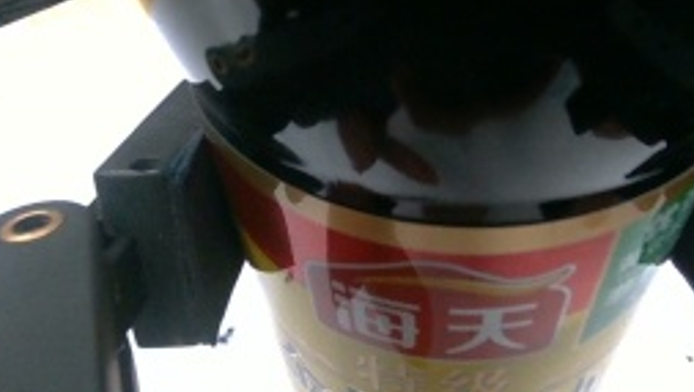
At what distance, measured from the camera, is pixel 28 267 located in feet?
0.239

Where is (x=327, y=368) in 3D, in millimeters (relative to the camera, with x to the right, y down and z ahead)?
(-3, 26, 93)

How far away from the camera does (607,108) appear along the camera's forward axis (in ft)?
0.172

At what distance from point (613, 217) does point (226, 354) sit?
0.655 ft

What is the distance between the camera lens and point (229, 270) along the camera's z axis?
96 millimetres

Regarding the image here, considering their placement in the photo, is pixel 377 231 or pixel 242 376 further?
pixel 242 376

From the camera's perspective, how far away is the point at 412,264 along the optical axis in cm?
7.0

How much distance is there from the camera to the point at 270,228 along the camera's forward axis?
0.078 m

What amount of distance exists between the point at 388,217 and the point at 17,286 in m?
0.041

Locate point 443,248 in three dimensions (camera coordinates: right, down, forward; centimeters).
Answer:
(1.1, 0.6, 6.7)

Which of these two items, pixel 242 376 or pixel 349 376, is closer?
pixel 349 376

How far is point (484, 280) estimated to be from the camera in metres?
0.070

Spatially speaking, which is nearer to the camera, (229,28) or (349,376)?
(229,28)

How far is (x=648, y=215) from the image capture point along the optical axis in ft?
0.219

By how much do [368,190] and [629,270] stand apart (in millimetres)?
37

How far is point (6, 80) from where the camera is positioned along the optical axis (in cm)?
36.3

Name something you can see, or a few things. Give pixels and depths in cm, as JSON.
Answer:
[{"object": "bottle", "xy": [448, 338], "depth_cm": 7.8}]
